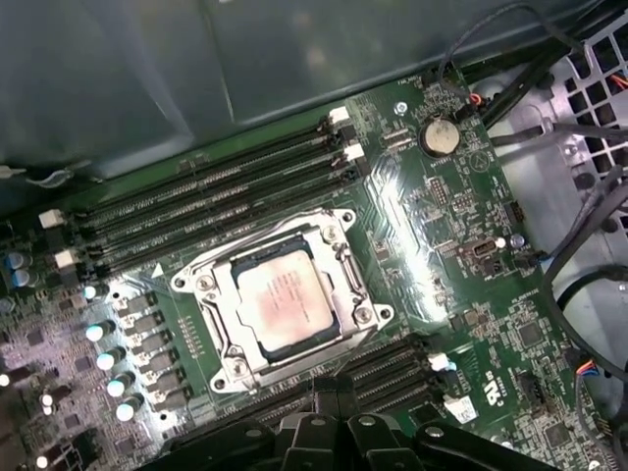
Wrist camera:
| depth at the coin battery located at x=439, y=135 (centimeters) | 21.5 |
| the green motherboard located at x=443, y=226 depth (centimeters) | 21.8 |
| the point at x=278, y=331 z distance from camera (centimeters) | 19.6 |
